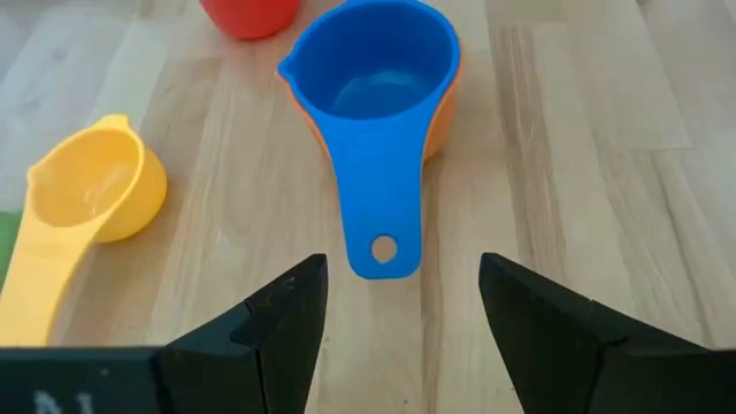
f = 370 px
is the camera less than 380 mm away from point (73, 319)
Answer: yes
is the camera less than 300 mm away from point (608, 253)
Answer: yes
is the camera less than 400 mm away from point (182, 127)
Answer: yes
is the camera less than 310 mm away from point (391, 32)
Answer: yes
